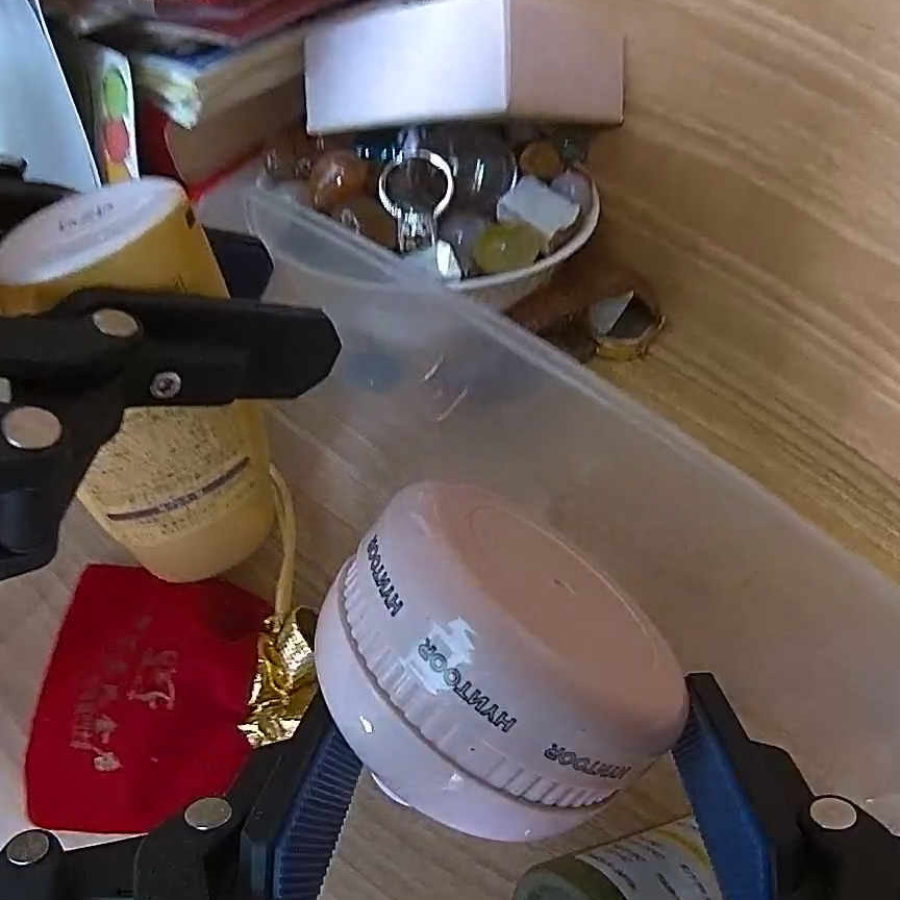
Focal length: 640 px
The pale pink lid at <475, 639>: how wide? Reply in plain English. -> Something like 5.2 cm.
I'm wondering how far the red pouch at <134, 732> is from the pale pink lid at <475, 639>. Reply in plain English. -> About 9.6 cm, straight-line.
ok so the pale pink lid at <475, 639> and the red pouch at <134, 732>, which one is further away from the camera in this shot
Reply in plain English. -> The red pouch, it's more distant.
